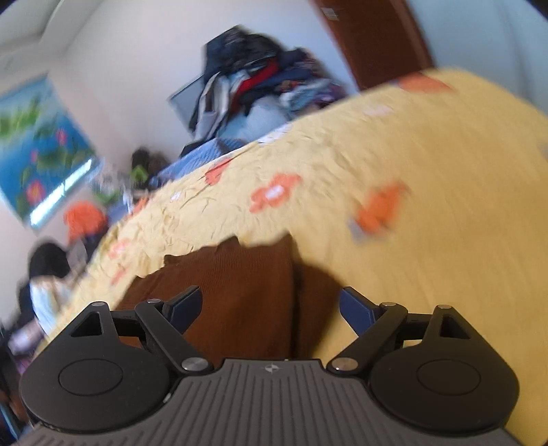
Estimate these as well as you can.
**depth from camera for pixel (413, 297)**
approximately 16.7cm

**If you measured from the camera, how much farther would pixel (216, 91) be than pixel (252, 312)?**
approximately 149.8cm

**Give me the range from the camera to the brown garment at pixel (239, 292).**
approximately 27.2cm

